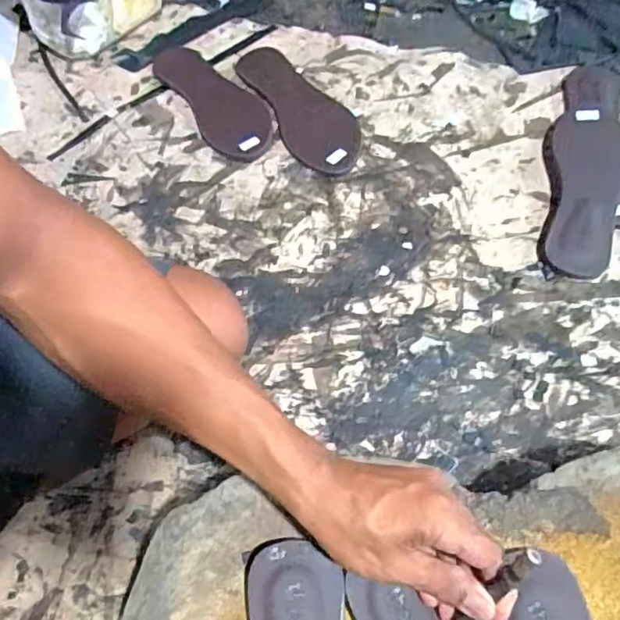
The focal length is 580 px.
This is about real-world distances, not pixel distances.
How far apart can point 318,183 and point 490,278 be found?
0.737ft

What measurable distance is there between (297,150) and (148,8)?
1.187 feet

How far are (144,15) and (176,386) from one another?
719 millimetres

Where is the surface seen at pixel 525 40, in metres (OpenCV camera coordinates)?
(0.293, -0.366, 0.788)

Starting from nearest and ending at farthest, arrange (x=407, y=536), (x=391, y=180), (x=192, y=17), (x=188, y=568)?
1. (x=407, y=536)
2. (x=188, y=568)
3. (x=391, y=180)
4. (x=192, y=17)

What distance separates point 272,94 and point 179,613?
0.62m

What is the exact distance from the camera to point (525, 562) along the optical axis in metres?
0.33

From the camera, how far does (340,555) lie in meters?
0.35

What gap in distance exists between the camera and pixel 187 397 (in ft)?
1.13

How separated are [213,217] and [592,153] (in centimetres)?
44.2

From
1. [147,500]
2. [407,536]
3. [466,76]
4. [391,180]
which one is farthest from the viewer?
[466,76]

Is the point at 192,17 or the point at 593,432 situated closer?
the point at 593,432

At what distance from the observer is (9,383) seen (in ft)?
1.35

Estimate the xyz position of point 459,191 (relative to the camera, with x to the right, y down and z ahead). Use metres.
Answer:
(0.172, -0.136, 0.667)

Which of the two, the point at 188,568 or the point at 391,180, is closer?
the point at 188,568

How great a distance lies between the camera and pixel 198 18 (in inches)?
33.32

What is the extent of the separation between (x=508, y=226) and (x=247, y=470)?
427 mm

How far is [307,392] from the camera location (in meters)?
0.55

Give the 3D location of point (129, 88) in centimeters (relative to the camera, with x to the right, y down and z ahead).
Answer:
(-24.5, -29.9, 78.3)

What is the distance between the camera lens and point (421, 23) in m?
0.83

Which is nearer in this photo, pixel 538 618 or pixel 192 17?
pixel 538 618

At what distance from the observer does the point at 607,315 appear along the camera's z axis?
56.6 centimetres

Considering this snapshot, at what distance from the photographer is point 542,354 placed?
55.8 cm
